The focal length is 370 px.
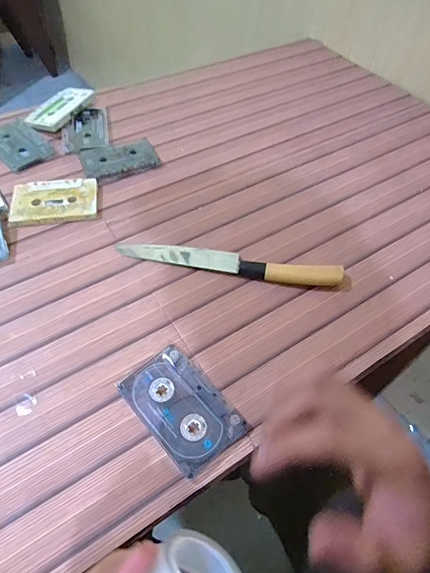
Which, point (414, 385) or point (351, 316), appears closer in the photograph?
point (351, 316)

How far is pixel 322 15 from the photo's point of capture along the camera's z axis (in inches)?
29.54

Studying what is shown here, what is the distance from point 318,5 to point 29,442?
0.888 m

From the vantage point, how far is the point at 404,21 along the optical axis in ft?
2.090

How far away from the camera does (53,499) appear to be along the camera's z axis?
28.2 cm

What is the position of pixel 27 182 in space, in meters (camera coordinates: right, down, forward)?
(-0.243, -0.135, 0.485)

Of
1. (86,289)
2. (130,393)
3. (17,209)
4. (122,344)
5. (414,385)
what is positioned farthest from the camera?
(414,385)

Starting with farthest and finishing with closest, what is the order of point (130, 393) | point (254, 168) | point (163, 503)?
point (254, 168) > point (130, 393) > point (163, 503)

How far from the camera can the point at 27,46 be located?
7.358ft

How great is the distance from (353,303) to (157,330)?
8.06 inches

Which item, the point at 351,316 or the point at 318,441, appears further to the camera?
the point at 351,316

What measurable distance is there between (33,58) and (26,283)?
2502 mm

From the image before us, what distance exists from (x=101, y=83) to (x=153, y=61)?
773 mm

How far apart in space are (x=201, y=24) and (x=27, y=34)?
5.568 ft

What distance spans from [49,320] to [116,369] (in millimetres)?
92

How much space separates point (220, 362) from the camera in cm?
34.9

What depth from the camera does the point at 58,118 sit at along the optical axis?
542mm

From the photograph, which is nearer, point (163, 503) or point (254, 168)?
point (163, 503)

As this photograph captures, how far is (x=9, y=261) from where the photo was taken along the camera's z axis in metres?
0.414

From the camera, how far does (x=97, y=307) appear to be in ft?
1.266

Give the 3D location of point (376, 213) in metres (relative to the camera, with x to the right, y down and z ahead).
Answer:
(0.206, -0.093, 0.476)

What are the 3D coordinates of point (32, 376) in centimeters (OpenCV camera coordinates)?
(-16.5, 8.1, 33.7)

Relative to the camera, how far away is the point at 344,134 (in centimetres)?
55.1
